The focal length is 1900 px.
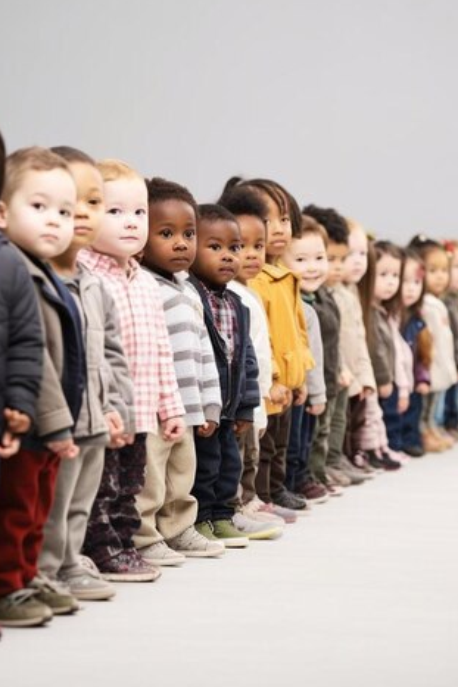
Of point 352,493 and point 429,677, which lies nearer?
point 429,677

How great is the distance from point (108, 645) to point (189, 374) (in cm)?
161

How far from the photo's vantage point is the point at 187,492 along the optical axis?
6081 mm

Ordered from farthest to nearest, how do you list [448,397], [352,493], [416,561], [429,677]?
[448,397] → [352,493] → [416,561] → [429,677]

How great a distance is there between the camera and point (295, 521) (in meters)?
7.14

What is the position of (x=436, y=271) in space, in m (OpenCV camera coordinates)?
(1.19, -0.41, 10.90)

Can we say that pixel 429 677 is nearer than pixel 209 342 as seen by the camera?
Yes

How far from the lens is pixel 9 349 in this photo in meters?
4.54

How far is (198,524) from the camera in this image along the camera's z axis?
6440 mm

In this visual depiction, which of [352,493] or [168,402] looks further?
[352,493]

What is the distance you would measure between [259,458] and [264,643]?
108 inches

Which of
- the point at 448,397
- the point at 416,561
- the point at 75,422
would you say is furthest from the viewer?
the point at 448,397

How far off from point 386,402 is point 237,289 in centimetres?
298

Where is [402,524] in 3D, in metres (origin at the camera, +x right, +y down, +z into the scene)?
(0.64, 0.67, 7.04)

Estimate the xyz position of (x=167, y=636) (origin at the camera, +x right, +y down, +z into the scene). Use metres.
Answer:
(-0.15, 0.72, 4.68)

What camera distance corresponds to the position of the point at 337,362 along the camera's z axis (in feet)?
27.0

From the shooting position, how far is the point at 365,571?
584cm

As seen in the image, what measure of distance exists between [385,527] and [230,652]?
2.53m

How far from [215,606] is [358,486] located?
342 cm

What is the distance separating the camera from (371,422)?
29.8 ft

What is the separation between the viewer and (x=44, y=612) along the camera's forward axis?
187 inches

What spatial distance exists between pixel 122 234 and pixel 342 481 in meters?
3.10

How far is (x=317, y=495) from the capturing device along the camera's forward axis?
7840 mm
